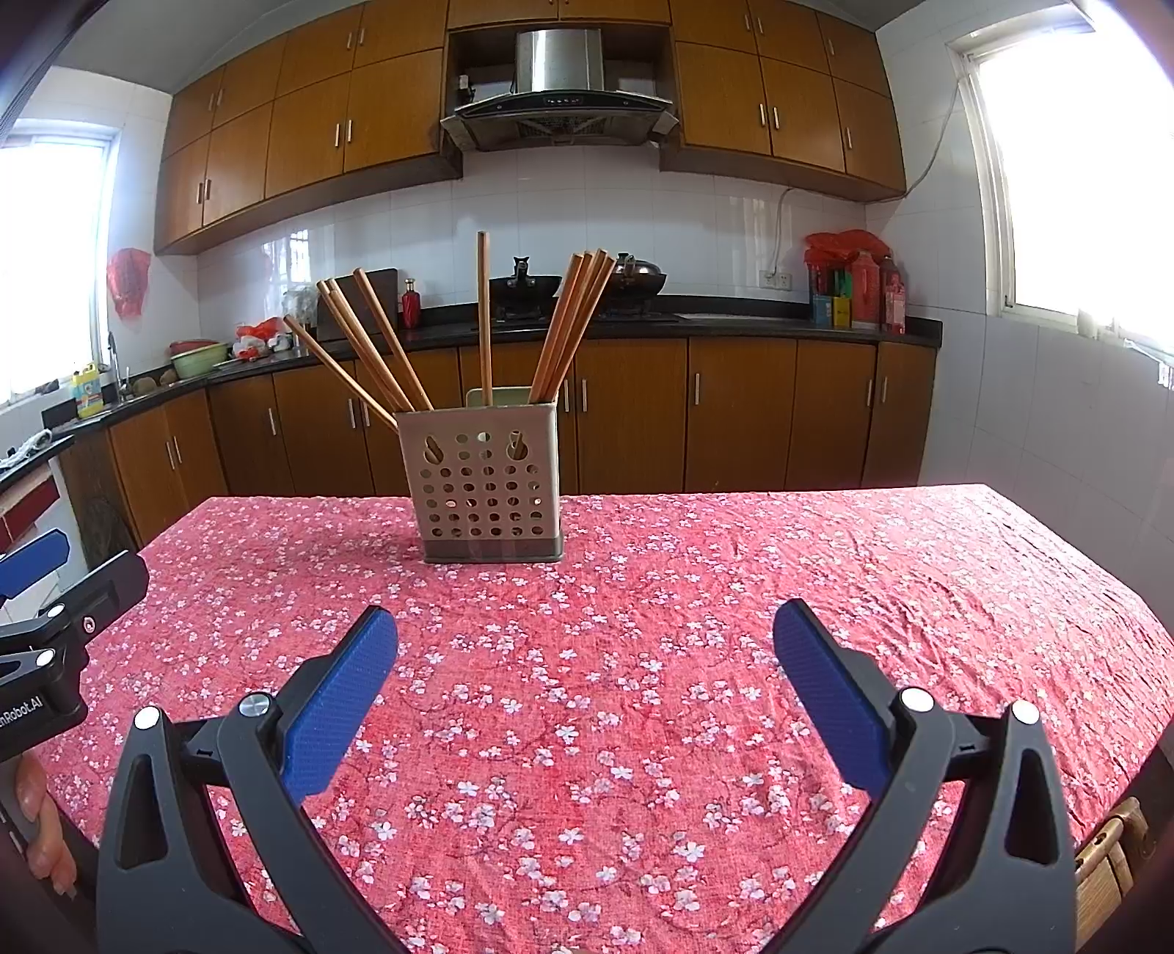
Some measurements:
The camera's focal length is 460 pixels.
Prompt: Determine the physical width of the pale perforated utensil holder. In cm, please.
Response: My estimate is 12.8 centimetres.

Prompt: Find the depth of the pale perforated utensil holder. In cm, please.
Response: 36.5 centimetres from the camera.

